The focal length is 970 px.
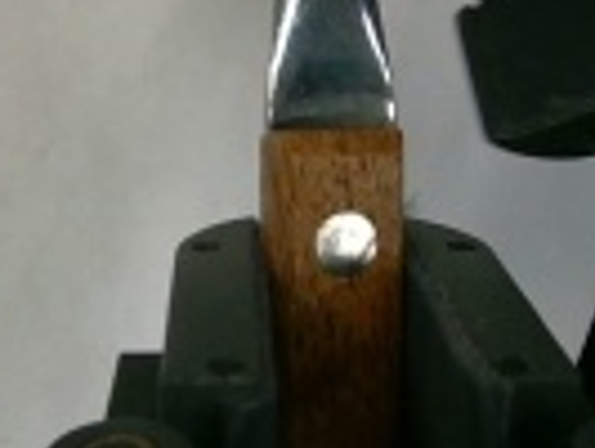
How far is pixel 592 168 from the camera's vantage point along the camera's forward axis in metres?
0.185

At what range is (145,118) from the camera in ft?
0.552

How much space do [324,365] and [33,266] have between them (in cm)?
9.3

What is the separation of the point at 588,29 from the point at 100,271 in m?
0.091

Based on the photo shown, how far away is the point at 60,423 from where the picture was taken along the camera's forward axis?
16.1 centimetres

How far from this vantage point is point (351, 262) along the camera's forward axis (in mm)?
81

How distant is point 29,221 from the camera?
0.533 feet

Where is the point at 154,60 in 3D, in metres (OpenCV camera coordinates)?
(-0.025, -0.029, 0.169)

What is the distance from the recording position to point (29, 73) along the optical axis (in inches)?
6.48

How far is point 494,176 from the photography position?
18.1 centimetres

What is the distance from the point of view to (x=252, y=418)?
66 mm

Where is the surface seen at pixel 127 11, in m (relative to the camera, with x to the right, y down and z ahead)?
(-0.030, -0.037, 0.169)

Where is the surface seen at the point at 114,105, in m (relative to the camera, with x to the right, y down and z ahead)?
(-0.032, -0.020, 0.167)

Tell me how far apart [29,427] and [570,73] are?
4.11 inches

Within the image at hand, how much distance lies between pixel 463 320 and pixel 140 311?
0.098 m

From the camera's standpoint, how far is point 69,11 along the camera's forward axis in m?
0.167
